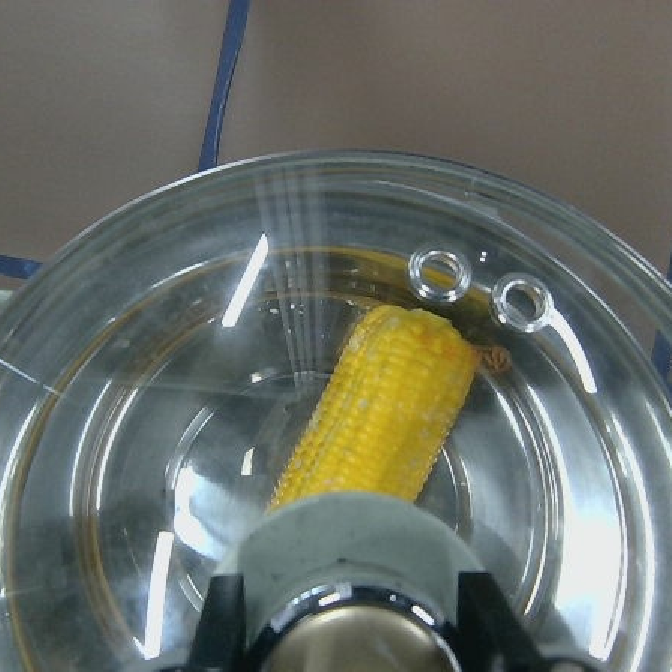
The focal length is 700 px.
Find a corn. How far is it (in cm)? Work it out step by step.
Location: (392, 405)
Endpoints: (321, 396), (439, 452)
Apparent span = √((439 - 321)² + (452 - 396)²) = 131 px
True span ≈ 4.9 cm
Depth = focal length × true span / apparent span = 700 × 4.9 / 131 = 26.2 cm
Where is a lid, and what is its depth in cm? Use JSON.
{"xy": [99, 495], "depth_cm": 26.0}
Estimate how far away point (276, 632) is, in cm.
13.3
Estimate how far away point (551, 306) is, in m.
0.223
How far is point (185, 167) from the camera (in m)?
0.354
